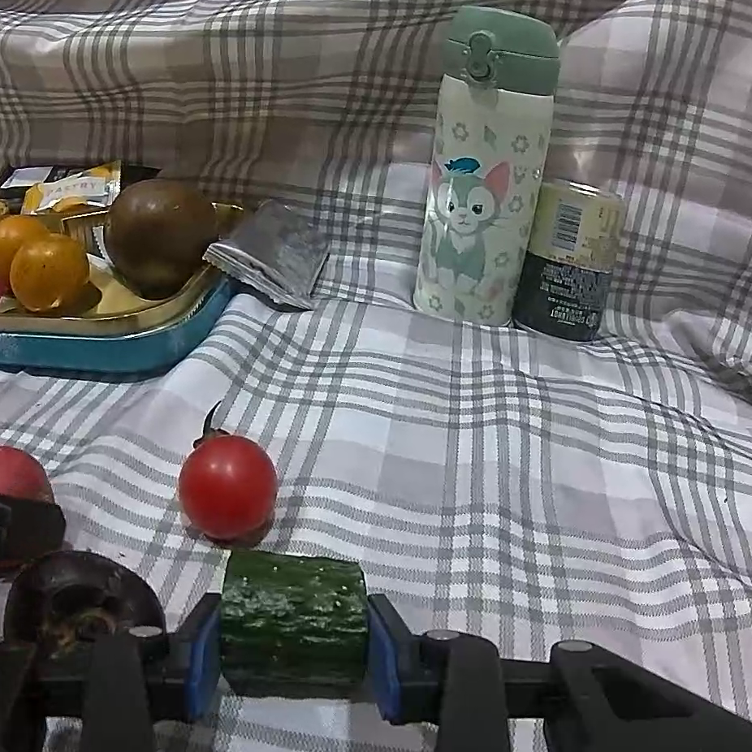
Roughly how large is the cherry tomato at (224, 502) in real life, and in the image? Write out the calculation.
True size ~ 3.4 cm
Edges: (219, 539), (234, 435)
Size in pixels = sqrt((234 - 219)**2 + (539 - 435)**2) = 105 px
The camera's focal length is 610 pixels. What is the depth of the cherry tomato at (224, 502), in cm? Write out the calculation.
Depth = focal length * true size / size in pixels = 610 * 3.4 / 105 = 19.8 cm
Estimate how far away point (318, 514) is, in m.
0.217
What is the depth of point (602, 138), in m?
0.303
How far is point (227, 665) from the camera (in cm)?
12.8
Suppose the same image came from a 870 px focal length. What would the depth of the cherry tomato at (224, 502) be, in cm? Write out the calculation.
Depth = focal length * true size / size in pixels = 870 * 3.4 / 105 = 28.2 cm
